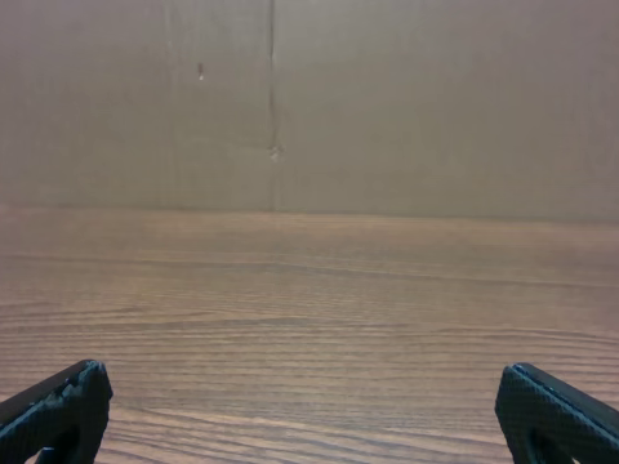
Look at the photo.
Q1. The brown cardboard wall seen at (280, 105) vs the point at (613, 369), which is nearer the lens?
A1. the point at (613, 369)

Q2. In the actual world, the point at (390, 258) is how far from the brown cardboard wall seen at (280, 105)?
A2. 25.7 cm

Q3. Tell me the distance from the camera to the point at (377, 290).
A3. 45.3 cm

